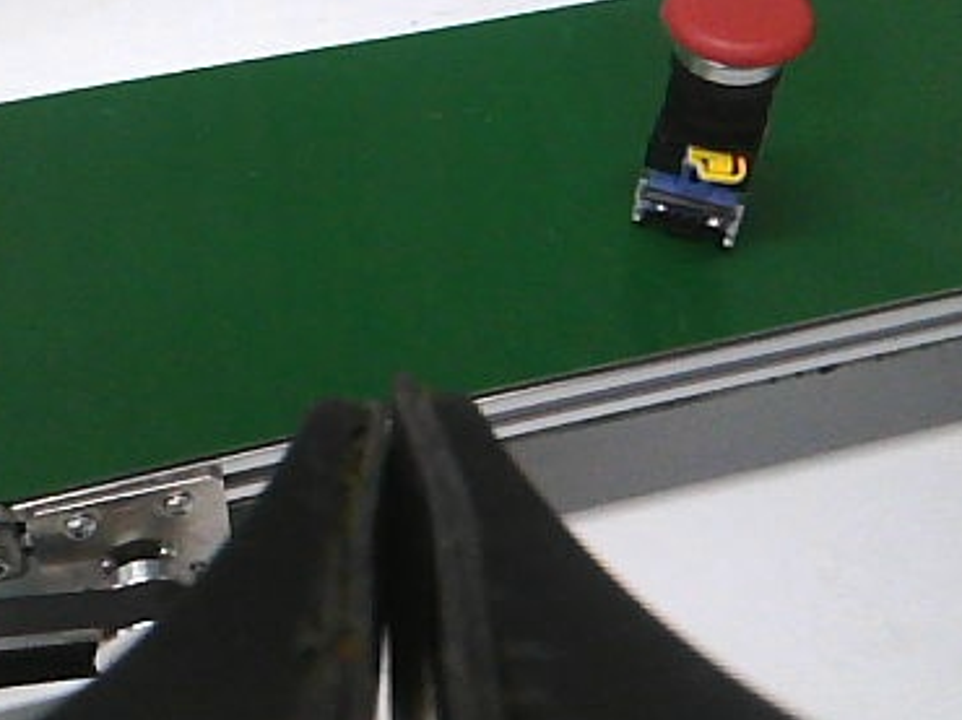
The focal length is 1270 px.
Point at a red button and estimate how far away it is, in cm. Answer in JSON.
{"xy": [747, 19], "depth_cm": 32.4}
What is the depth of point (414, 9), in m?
0.561
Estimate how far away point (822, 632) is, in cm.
36.4
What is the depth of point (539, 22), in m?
0.442
